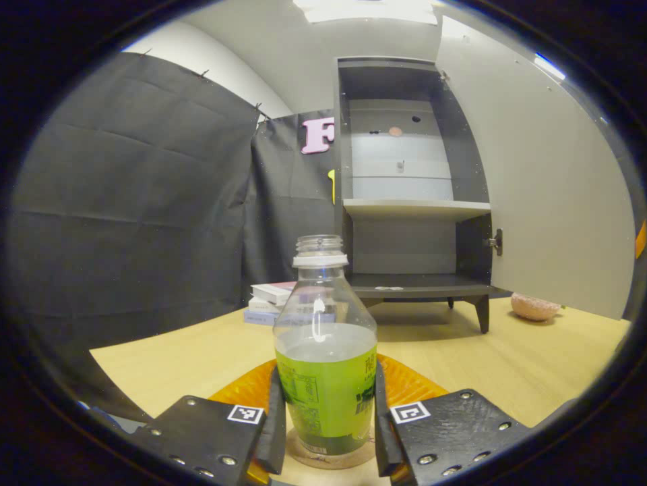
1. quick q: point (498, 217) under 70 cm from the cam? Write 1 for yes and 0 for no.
1
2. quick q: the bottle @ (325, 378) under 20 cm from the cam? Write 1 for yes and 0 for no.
1
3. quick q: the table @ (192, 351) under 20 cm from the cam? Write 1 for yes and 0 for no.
0
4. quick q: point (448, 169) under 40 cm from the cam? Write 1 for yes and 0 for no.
0
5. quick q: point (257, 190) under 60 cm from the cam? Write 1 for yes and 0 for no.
0
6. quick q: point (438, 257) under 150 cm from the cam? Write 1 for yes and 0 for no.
1
